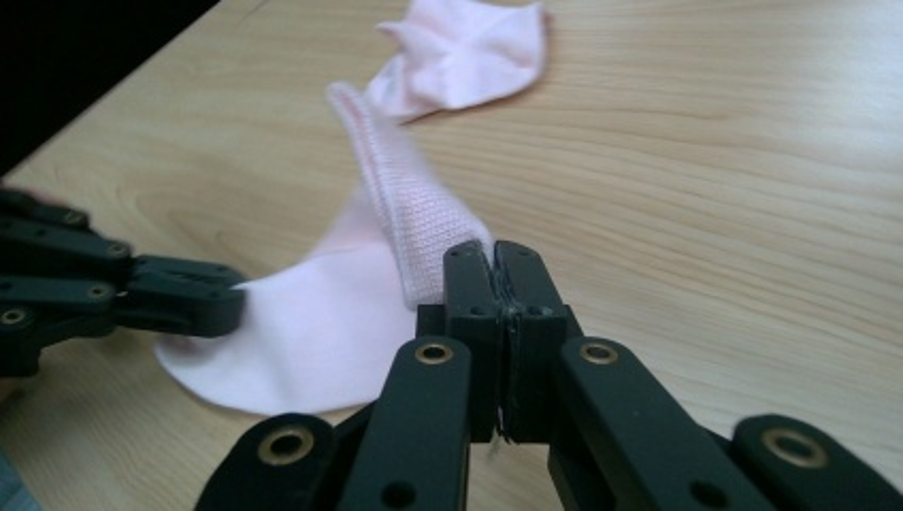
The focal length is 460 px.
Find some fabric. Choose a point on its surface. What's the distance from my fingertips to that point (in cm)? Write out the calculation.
Where the fingertips would meet: at (487, 282), depth ~ 11.2 cm
Fabric: at (469, 60), depth ~ 24.5 cm
Forward = object depth - fingertip depth = 24.5 - 11.2 = 13.3 cm
Right of the fingertips ~ 0.1 cm
Down from the fingertips ~ -11.0 cm
Distance = sqrt(forward**2 + right**2 + down**2) = sqrt(13.3**2 + 0.1**2 + (-11.0)**2) = 17.3 cm
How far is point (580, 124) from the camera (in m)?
0.207
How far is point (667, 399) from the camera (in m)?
0.062
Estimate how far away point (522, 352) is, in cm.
7.8
